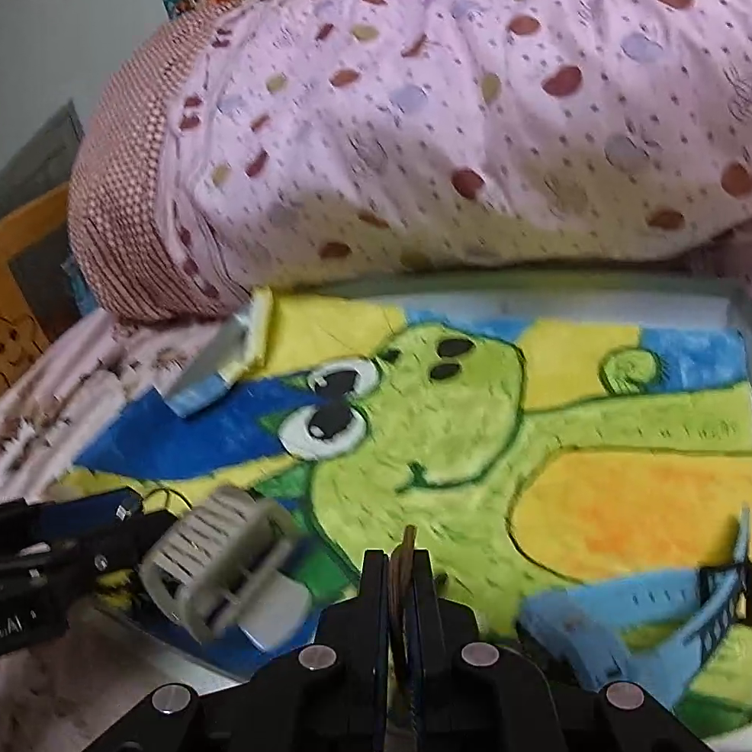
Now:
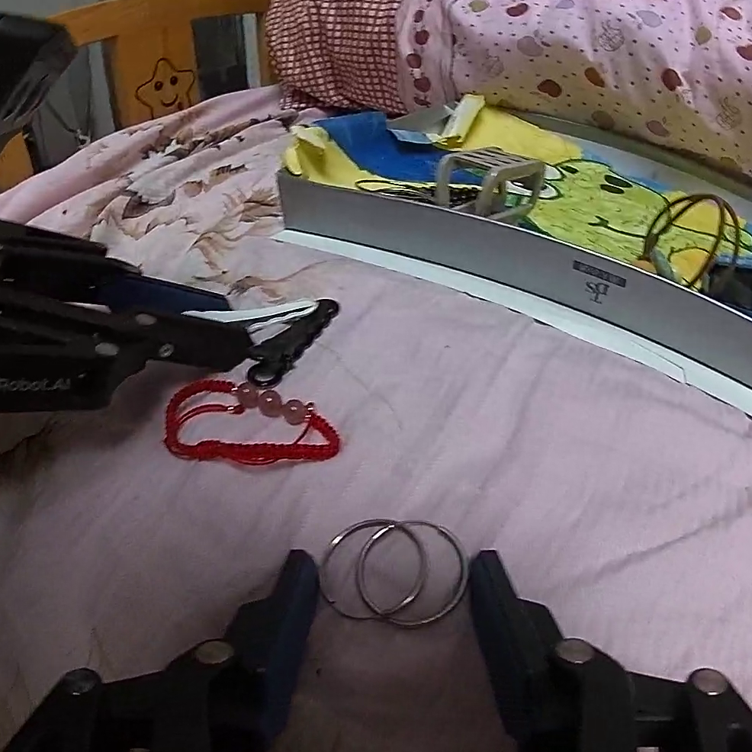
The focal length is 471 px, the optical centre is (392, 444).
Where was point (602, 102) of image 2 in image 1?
[402, 242]
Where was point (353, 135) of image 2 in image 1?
[123, 445]
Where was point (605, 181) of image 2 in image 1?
[437, 356]
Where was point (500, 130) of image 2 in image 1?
[305, 324]
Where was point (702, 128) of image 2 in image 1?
[535, 234]
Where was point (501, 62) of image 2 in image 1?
[264, 247]
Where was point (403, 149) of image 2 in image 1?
[191, 420]
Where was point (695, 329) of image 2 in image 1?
hidden
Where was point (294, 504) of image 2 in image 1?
out of view
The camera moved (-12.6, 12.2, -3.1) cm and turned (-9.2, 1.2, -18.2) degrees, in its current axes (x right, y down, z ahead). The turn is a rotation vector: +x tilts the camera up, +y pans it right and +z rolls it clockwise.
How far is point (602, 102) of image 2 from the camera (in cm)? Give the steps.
Same point in image 1: (402, 242)
Lens distortion: too large to triangulate
Depth by eye: about 27.3 cm
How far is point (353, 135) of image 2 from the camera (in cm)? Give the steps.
Same point in image 1: (123, 445)
Lens distortion: too large to triangulate
Depth by eye: about 26.8 cm
